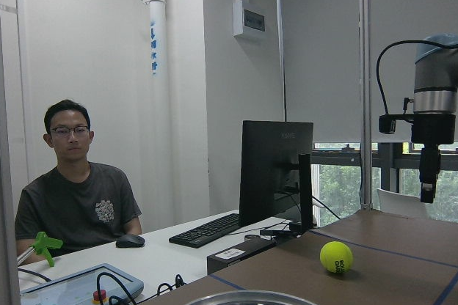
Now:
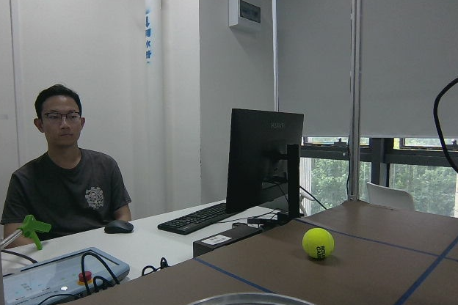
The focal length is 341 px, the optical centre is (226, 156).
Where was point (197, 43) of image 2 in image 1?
[203, 54]
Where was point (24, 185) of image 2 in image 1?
[34, 201]
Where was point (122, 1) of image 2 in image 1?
[128, 14]
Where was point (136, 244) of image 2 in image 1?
[149, 259]
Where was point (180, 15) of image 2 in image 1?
[185, 26]
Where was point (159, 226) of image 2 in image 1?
[171, 240]
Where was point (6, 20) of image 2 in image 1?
[14, 36]
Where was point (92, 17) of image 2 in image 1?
[98, 30]
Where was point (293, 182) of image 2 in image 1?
[305, 193]
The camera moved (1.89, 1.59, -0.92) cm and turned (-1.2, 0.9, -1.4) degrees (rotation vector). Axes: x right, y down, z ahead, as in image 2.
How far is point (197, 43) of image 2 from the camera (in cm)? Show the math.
In image 1: (203, 54)
Lens distortion: small
With the camera's turn undone = (203, 54) rotated by (1.2, -0.9, 1.4) degrees = (200, 45)
Shift in x = 200 - 197 = 3 px, too small to triangulate
Depth by eye: about 233.4 cm
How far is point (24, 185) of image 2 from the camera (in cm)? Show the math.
In image 1: (34, 201)
Lens distortion: small
With the camera's turn undone = (34, 201) rotated by (1.2, -0.9, 1.4) degrees = (26, 189)
Shift in y = 189 - 185 = 4 px, too small to triangulate
Depth by eye: about 137.6 cm
